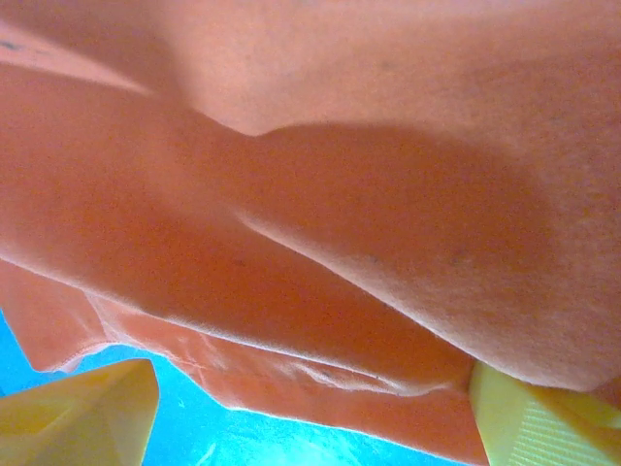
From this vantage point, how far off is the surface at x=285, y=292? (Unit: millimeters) roughly 91 millimeters
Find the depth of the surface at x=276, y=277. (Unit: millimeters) roughly 90 millimeters
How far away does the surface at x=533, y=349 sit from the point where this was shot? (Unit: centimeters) roughly 7.0 centimeters
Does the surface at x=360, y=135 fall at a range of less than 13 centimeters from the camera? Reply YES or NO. YES
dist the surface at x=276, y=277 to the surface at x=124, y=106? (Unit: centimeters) roughly 5.3 centimeters
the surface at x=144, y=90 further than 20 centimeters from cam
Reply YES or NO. NO
